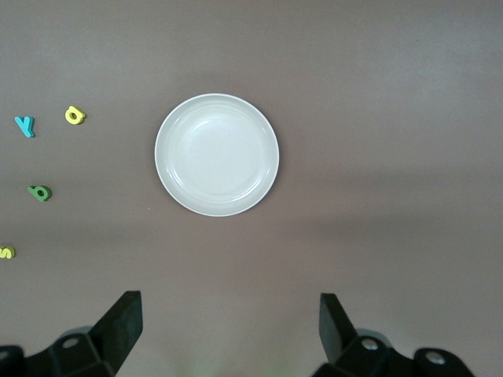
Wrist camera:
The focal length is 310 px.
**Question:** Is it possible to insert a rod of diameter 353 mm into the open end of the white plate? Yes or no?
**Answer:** no

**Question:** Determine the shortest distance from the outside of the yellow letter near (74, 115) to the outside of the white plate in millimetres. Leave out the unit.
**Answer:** 122

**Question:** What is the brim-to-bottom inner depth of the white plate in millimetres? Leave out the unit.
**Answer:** 16

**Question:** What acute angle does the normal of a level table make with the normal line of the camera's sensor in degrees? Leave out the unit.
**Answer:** 14

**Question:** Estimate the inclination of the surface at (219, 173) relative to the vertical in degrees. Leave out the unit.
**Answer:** 89

